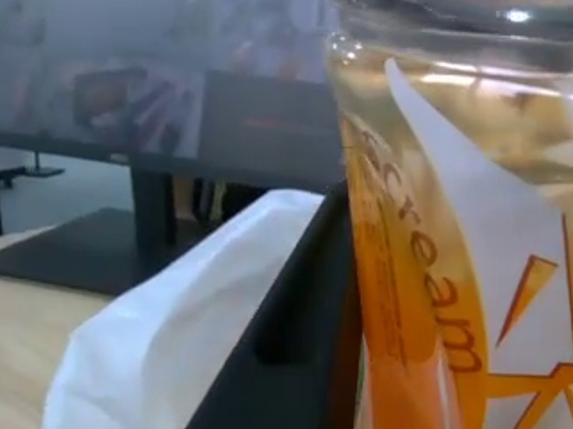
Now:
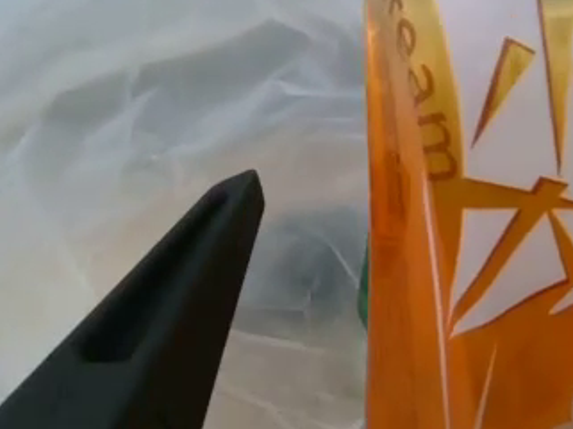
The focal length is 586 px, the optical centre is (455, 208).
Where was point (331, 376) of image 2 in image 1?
out of view
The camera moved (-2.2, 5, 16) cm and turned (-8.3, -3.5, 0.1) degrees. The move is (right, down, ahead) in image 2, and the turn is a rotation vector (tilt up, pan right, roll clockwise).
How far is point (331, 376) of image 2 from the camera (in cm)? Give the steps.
Same point in image 1: out of view, so can't triangulate
Estimated depth: about 20.1 cm
